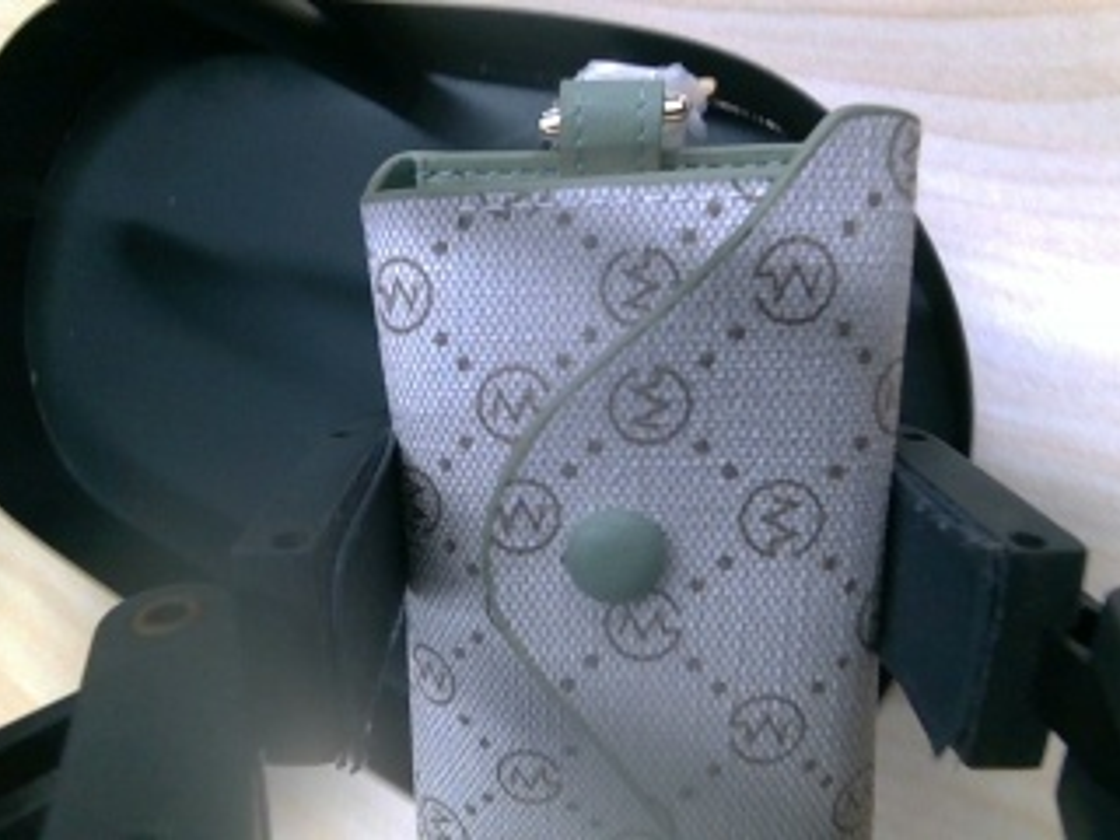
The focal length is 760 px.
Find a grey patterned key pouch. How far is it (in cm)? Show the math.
Position in the image: (642, 295)
Edge pixels: (404, 460), (890, 460)
Span in pixels = 890 - 404 = 486 px
Actual span: about 5.2 cm
Distance = focal length * actual span / span in pixels = 760 * 5.2 / 486 = 8.1 cm
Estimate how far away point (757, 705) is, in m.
0.082
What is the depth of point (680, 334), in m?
0.075
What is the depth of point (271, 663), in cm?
6.8
